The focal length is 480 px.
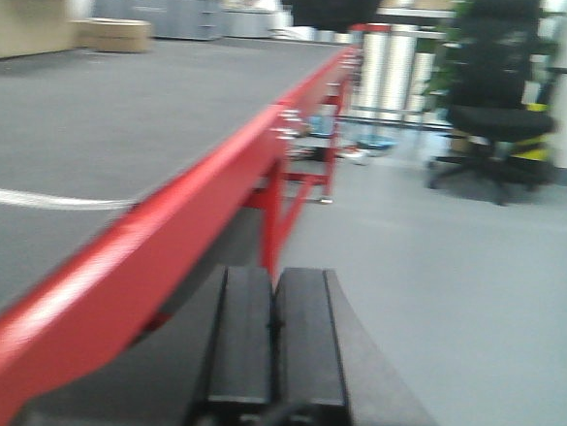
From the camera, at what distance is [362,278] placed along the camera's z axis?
6.084 feet

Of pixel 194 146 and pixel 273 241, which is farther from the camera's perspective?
pixel 273 241

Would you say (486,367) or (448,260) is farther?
(448,260)

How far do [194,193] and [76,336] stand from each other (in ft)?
0.781

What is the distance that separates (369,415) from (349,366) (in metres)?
0.014

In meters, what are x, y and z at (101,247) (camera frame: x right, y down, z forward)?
(-0.162, 0.031, 0.426)

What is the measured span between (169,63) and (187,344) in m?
1.556

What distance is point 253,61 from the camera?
1690 mm

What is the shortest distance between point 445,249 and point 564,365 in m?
0.709

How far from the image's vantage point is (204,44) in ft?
7.156

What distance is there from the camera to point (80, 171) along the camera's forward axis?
594 millimetres

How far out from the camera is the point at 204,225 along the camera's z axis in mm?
608

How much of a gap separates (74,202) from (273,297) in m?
0.453

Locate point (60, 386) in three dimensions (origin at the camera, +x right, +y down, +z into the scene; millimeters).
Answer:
(-33, 26, 72)

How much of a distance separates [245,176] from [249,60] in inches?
41.74

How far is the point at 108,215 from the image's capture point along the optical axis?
1.565 ft

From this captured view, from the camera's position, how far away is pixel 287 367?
0.286 feet

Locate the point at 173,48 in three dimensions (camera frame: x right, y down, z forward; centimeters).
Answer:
(-45.8, -69.2, 198.3)

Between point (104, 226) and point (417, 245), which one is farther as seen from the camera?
point (417, 245)

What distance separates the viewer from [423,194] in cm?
269.2

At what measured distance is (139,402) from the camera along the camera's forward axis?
68 mm

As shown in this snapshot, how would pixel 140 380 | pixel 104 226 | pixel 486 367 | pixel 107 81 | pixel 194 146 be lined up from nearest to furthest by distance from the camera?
pixel 140 380 → pixel 104 226 → pixel 194 146 → pixel 107 81 → pixel 486 367

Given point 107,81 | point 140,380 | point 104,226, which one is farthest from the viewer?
point 107,81
